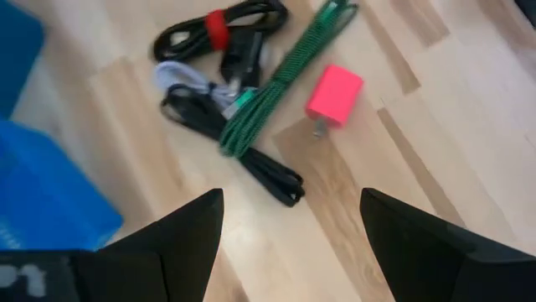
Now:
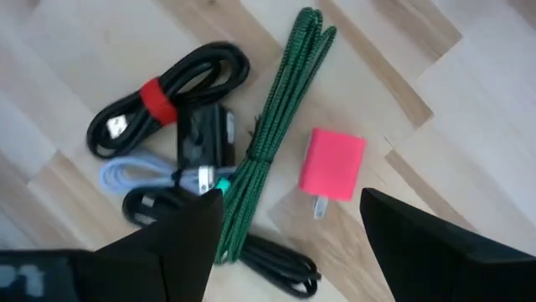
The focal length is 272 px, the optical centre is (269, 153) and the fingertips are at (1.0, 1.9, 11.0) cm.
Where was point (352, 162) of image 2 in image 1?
[351, 94]
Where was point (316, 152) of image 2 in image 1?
[325, 81]
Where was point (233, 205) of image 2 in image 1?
[247, 112]
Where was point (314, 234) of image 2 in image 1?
[307, 164]
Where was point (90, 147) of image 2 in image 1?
[153, 50]
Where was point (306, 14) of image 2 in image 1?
out of view
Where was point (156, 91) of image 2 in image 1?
[217, 17]
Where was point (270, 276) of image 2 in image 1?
[262, 177]
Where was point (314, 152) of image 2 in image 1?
[324, 81]
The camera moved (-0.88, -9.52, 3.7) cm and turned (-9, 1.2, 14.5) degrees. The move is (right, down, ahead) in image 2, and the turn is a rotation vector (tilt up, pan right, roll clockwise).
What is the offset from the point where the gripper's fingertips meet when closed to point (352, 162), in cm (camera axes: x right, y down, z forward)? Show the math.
Same point in image 1: (351, 94)
Lens distortion: small
With the camera's turn undone = (351, 94) rotated by (9, -1.2, -14.5) degrees = (325, 29)
Shift in y = 29 - 162 = -133 px
Pixels from centre = 29 - 153 = -124 px
Depth = (focal length * move down - pixels from centre * move ahead) / shift = (272 * (-9.52) - (-124) * 3.7) / (-133) = (-2589.44 - (-458.8)) / (-133) = -2130.64 / (-133) = 16.0 cm
Right of the camera = (x - centre x) * depth / focal length = (352 - 269) * 16.0 / 272 = 4.9 cm
Down from the camera = (y - centre y) * depth / focal length = (162 - 153) * 16.0 / 272 = 0.5 cm
Offset = (right, down, depth) - fingertips = (4.9, 0.5, 16.0) - (1.0, 1.9, 11.0) = (3.9, -1.4, 5.0) cm
Between the fingers? no
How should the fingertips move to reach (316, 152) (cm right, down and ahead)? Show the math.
Same point in image 1: (325, 81)
Lens distortion: small
With the camera's turn undone = (325, 81) rotated by (9, -1.2, -14.5) degrees = (296, 22)
Shift in y = 22 - 152 = -130 px
Pixels from centre = 22 - 153 = -131 px
Depth = (focal length * move down - pixels from centre * move ahead) / shift = (272 * (-9.52) - (-131) * 3.7) / (-130) = (-2589.44 - (-484.7)) / (-130) = -2104.74 / (-130) = 16.2 cm
Right of the camera = (x - centre x) * depth / focal length = (316 - 269) * 16.2 / 272 = 2.8 cm
Down from the camera = (y - centre y) * depth / focal length = (152 - 153) * 16.2 / 272 = -0.1 cm
Offset = (right, down, depth) - fingertips = (2.8, -0.1, 16.2) - (1.0, 1.9, 11.0) = (1.8, -2.0, 5.2) cm
Between the fingers? no
